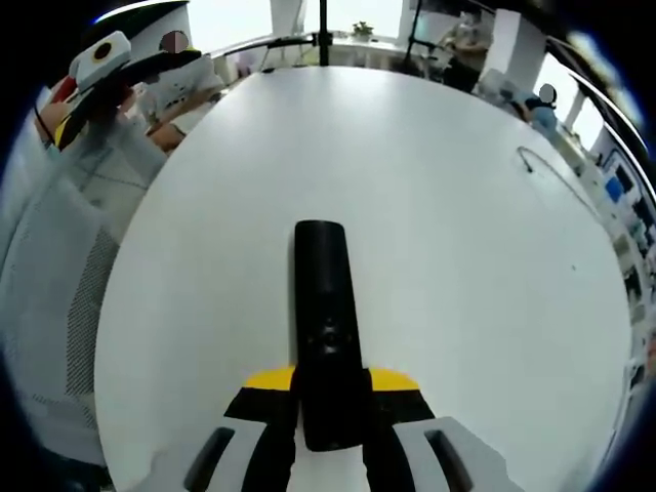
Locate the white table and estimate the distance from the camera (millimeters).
<462, 256>, 160 mm
